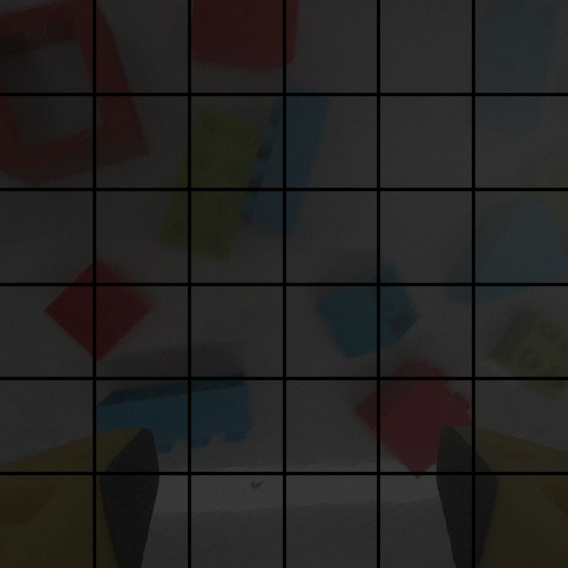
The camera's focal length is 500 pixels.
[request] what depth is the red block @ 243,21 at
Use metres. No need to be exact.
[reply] 0.22m
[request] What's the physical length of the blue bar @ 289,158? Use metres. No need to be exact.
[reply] 0.06m
